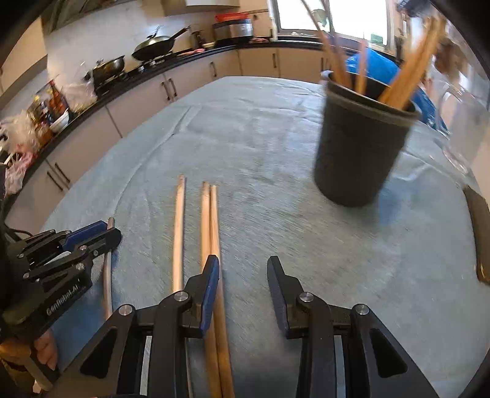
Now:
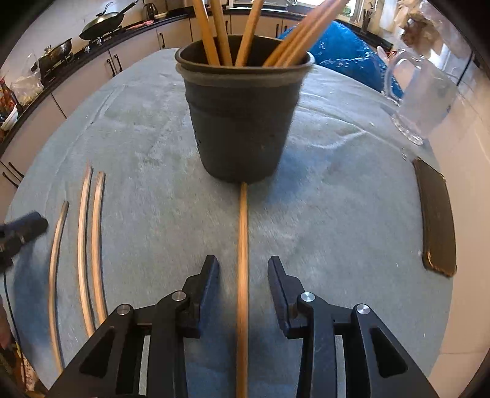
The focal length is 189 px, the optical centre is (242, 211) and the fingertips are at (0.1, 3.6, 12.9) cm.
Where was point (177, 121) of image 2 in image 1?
[279, 145]
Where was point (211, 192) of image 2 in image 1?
[331, 214]
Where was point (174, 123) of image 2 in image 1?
[277, 147]
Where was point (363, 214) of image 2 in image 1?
[438, 235]
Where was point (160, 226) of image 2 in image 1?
[287, 243]
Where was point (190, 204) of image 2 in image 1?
[314, 223]
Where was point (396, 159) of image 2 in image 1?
[452, 187]
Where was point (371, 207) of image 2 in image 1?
[442, 228]
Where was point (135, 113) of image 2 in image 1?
[225, 132]
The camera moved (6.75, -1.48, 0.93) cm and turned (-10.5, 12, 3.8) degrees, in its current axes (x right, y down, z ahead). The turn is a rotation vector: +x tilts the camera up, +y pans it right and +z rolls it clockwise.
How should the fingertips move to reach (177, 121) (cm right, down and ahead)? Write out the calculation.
Match in image 1: (279, 145)
Lens distortion: too large to triangulate
Depth ≈ 18.7 cm
Right of the camera ≈ -7.3 cm
Down from the camera ≈ -10.2 cm
Offset = (right, down, depth) − fingertips = (-7.3, -10.2, 18.7) − (0.1, 3.6, 12.9) = (-7.4, -13.8, 5.8) cm
Between the fingers? no
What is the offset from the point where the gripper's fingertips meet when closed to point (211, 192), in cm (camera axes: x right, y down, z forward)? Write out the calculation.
Match in image 1: (331, 214)
Lens distortion: too large to triangulate
Depth ≈ 14.8 cm
Right of the camera = (x − centre x) × depth / focal length = (211 − 242) × 14.8 / 189 = -2.4 cm
Down from the camera = (y − centre y) × depth / focal length = (192 − 211) × 14.8 / 189 = -1.5 cm
Offset = (right, down, depth) − fingertips = (-2.4, -1.5, 14.8) − (0.1, 3.6, 12.9) = (-2.5, -5.1, 1.9) cm
Between the fingers? no
